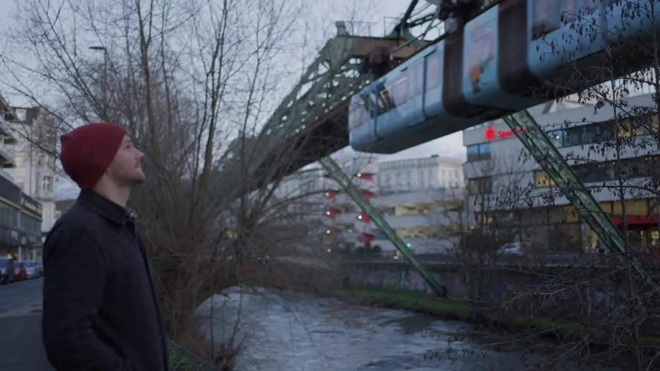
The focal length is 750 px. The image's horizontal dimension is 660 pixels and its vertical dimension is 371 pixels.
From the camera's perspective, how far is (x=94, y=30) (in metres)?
14.5

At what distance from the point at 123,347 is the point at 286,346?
2289 centimetres

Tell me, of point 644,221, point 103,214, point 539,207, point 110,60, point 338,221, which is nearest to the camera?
point 103,214

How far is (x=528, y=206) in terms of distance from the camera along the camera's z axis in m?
8.42

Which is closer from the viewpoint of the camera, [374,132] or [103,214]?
[103,214]

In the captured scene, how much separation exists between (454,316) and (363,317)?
4.83 metres

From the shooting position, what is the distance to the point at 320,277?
58.5 ft

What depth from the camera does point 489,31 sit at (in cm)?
1641

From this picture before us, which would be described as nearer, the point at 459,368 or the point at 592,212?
the point at 592,212

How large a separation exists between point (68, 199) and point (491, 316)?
15434 millimetres

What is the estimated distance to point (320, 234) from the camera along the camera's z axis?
17938 millimetres

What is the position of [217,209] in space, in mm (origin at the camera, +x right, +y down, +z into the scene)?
(-2392, 511, 15969)

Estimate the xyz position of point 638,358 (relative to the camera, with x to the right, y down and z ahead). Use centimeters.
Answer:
(301, 169, 731)

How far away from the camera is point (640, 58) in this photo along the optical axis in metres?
7.79

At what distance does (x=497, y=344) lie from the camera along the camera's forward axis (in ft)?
28.6

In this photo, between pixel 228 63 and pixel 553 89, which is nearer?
pixel 553 89

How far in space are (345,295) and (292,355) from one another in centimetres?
357

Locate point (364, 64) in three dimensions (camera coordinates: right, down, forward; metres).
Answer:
(0.96, -3.41, 21.05)

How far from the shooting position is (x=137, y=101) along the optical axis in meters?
15.3

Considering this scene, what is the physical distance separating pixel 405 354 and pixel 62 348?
24.3m

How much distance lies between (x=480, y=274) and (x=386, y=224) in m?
21.8

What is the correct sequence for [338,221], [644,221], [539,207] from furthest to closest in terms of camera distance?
[338,221] → [644,221] → [539,207]

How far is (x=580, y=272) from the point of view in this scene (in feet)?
26.0
